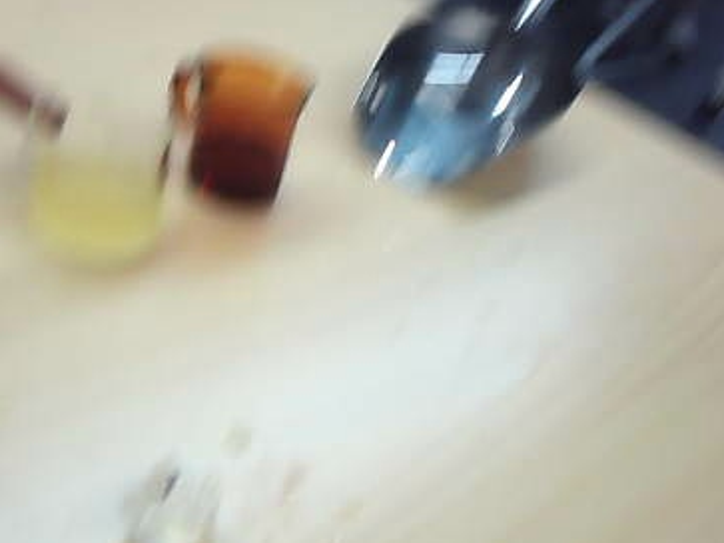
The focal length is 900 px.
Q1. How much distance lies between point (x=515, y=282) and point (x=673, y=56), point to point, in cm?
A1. My estimate is 316.4 centimeters.

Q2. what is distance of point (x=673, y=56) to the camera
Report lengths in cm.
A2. Roughly 337.1 centimeters from the viewpoint.

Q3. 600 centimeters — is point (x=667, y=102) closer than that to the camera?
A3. Yep

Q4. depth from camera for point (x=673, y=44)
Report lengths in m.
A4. About 3.408 meters from the camera.

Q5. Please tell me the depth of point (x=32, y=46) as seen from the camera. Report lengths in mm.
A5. The camera is 545 millimeters from point (x=32, y=46).

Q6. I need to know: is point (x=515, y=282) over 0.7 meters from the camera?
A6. Nope

